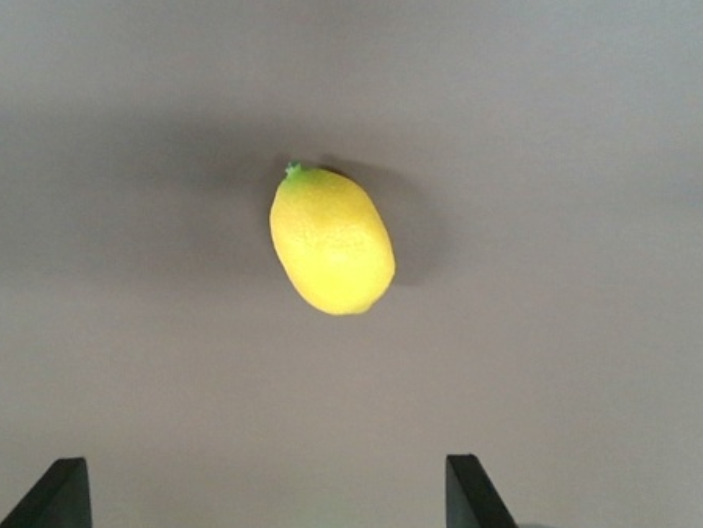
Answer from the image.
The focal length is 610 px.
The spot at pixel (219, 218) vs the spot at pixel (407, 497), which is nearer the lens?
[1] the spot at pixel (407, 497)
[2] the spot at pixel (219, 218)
[2]
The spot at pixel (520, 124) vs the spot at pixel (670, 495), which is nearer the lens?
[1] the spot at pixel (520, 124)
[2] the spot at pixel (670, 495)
[1]
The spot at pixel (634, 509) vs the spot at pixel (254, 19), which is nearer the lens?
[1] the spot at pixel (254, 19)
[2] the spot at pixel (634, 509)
[1]
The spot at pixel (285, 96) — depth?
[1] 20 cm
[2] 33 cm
[2]
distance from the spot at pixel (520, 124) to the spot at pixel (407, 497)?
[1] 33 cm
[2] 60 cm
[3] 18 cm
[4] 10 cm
[1]
